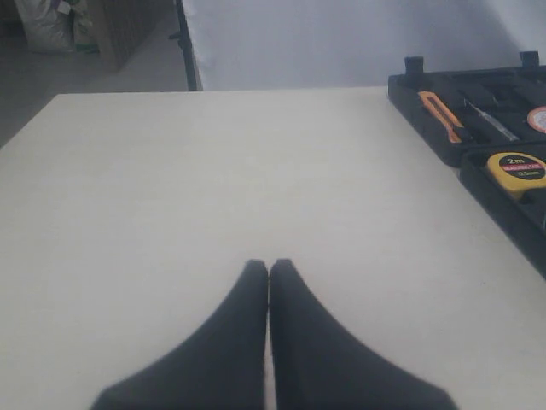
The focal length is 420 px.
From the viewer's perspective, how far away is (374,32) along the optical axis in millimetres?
698

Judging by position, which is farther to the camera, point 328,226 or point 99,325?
point 328,226

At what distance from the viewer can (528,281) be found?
1.015ft

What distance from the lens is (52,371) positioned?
0.865 ft

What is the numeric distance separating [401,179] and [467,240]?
9.7 cm

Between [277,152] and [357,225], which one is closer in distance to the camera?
[357,225]

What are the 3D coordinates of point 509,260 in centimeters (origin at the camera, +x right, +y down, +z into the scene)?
(18.3, 5.8, 32.6)

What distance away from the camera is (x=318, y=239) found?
353 millimetres

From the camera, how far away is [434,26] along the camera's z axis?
67.9cm

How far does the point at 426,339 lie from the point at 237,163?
10.29 inches

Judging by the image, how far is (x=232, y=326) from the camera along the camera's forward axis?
0.263ft

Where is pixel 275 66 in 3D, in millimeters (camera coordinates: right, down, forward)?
(7, -212, 744)

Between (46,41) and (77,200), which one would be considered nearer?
(77,200)

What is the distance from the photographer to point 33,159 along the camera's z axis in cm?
47.9

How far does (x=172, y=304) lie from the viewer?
30.2 cm

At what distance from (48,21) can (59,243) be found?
312.4 cm

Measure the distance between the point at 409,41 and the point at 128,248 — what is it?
56.6 cm
